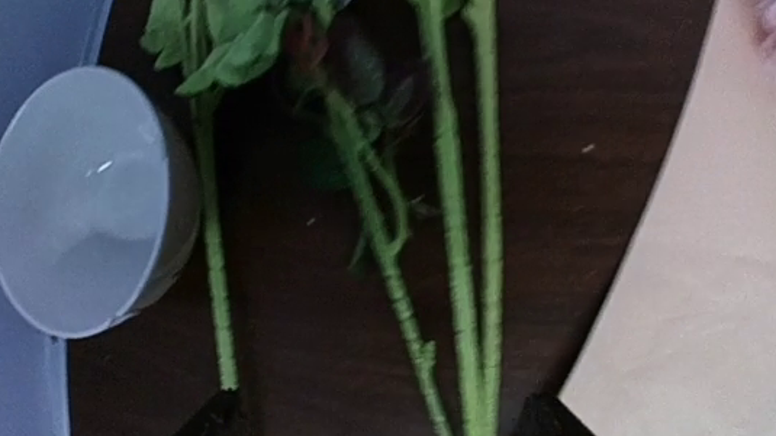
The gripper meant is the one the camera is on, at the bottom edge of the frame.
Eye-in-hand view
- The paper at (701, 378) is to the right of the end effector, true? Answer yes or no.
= yes
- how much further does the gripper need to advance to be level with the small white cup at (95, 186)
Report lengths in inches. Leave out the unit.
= 5
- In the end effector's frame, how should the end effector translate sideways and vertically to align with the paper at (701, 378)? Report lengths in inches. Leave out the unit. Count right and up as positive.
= 6, -3
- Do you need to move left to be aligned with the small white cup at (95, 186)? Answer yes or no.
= yes
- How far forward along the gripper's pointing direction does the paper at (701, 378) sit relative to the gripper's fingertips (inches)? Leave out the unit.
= 2
